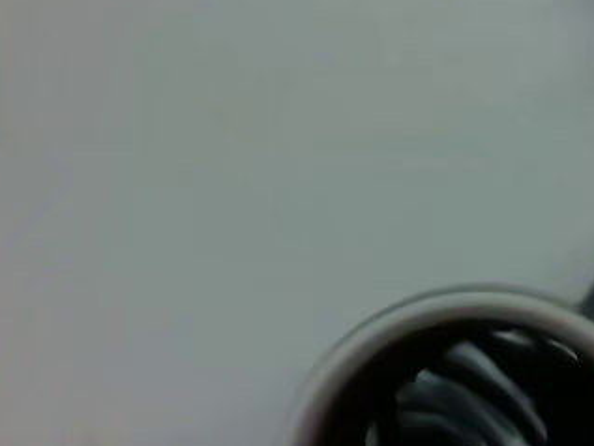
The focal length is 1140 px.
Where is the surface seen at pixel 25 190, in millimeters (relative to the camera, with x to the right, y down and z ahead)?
(-81, -10, 340)

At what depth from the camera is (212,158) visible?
0.330 metres

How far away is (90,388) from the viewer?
0.326 metres

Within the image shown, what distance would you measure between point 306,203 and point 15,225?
88 millimetres

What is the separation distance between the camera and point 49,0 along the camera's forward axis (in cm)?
34.9

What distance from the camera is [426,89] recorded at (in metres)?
0.320

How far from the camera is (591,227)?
0.305 meters

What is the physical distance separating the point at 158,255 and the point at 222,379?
0.131 feet

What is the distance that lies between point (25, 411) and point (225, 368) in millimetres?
60

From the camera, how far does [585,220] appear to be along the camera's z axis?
30.5cm

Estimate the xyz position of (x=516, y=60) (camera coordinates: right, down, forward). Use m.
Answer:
(0.061, -0.045, 0.316)

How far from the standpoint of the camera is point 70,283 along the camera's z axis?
332 millimetres

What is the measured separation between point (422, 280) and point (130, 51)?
0.111 m

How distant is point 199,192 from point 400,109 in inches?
2.45

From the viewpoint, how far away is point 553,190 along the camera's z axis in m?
0.308

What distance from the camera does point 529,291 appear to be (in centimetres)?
30.6

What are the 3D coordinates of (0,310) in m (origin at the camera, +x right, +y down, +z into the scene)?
(-0.086, 0.025, 0.336)

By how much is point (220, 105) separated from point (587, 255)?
0.367 feet
